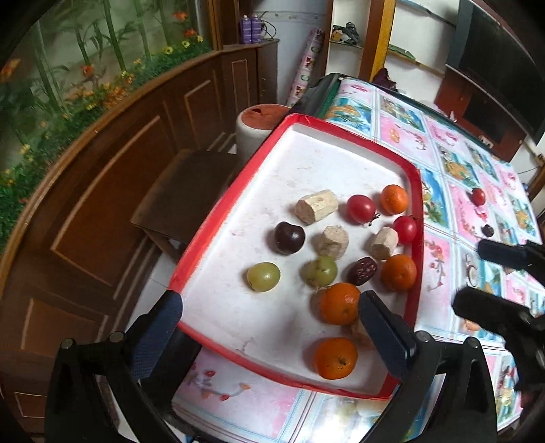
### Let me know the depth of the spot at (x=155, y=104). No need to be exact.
Approximately 652 mm.

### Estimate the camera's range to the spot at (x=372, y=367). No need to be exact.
Somewhere near 143 mm.

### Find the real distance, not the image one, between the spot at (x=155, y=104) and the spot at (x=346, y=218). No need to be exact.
roughly 867 mm

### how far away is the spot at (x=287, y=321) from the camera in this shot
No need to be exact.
It's 165 mm away.

